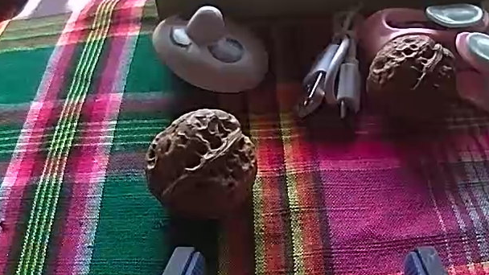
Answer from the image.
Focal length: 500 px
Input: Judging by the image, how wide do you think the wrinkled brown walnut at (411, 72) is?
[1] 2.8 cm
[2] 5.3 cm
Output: [1] 2.8 cm
